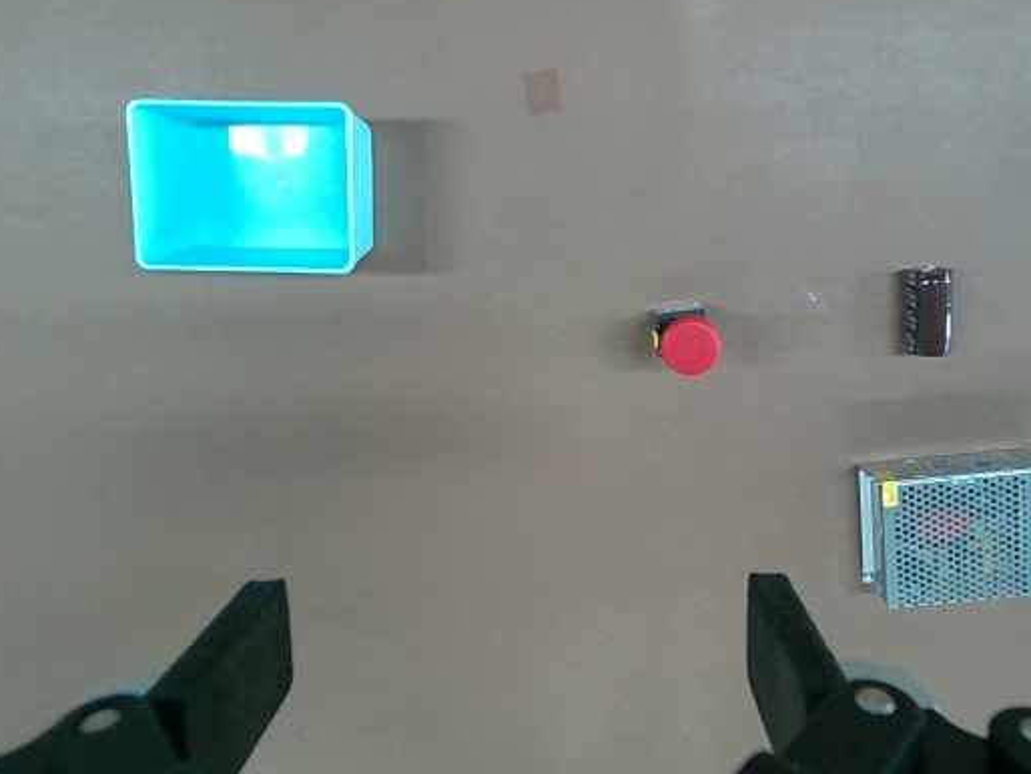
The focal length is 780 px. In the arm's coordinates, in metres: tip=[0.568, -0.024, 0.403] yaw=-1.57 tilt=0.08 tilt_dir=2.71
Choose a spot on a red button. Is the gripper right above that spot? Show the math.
Red button: pixel (689, 343)
Where the gripper would land: (576, 296)
Error right in the image ≈ 0.074 m
Error up in the image ≈ -0.021 m
Image right, in the arm's axes = (cos(yaw), sin(yaw)) = (cos(-1.57), sin(-1.57)) = (0.001, -1.000)
Image up, in the arm's axes = (-sin(yaw), cos(yaw)) = (1.000, 0.001)
Move = error right × image right + error up × image up = 0.074 × (0.001, -1.000) + (-0.021) × (1.000, 0.001) = (-0.021, -0.074) m
Goal = tip + move = (0.568, -0.024) + (-0.021, -0.074) = (0.547, -0.098) m
Distance to move = √((-0.021)² + (-0.074)²) = 0.077 m
Lined up (within 0.02 m)? 0.077 ≥ 0.02, so no
